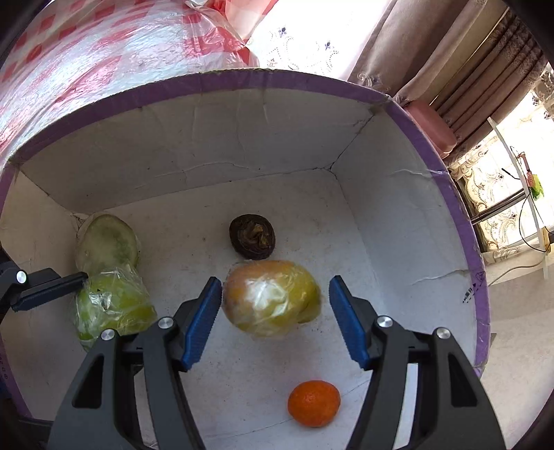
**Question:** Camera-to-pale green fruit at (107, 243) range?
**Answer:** 123 mm

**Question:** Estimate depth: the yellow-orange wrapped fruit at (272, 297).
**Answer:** 116 mm

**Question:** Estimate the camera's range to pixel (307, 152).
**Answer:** 196 mm

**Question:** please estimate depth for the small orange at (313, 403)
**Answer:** 119 mm

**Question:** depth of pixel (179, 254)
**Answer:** 168 mm

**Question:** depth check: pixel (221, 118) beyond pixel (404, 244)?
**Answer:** no

